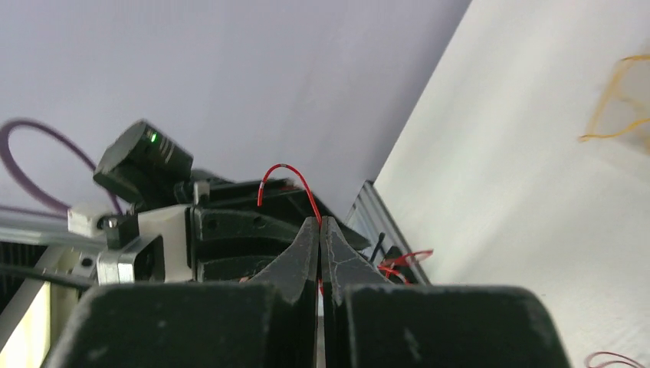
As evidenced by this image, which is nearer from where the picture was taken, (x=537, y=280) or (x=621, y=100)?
(x=621, y=100)

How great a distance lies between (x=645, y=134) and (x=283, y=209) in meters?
0.35

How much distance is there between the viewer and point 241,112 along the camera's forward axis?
665mm

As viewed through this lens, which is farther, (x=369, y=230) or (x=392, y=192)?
(x=369, y=230)

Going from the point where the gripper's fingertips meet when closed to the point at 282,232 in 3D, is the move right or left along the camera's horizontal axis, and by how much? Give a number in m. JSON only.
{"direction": "left", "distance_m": 0.028}

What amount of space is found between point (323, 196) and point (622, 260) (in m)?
0.58

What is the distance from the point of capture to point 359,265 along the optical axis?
8.9cm

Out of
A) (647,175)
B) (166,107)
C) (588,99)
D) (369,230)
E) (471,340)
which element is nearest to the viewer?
(471,340)

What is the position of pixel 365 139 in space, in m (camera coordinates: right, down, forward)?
(0.096, -0.105, 0.757)

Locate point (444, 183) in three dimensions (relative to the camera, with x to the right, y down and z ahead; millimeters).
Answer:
(206, -3, 563)

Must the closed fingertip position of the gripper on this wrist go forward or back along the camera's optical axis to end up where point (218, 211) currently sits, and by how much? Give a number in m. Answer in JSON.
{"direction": "forward", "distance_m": 0.082}

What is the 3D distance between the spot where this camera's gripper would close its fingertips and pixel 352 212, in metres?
0.70

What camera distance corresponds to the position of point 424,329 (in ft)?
0.10

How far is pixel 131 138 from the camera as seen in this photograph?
272 millimetres

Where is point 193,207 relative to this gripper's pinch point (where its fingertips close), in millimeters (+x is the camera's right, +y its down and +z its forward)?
(-90, -1, 85)

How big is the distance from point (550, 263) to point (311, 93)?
495 mm

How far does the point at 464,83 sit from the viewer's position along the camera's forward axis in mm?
567

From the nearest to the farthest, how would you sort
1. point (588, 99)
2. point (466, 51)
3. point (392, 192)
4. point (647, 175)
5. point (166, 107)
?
point (647, 175), point (588, 99), point (466, 51), point (166, 107), point (392, 192)

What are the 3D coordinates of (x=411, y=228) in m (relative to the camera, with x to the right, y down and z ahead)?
(0.165, 0.082, 0.623)

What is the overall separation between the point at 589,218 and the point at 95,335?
1.451 feet

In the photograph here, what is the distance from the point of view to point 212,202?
0.790ft

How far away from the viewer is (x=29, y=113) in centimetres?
59.7

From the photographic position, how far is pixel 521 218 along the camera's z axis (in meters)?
0.42

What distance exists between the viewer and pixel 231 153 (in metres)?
0.71

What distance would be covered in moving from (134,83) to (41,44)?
0.14 meters

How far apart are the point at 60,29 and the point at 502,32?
27.87 inches
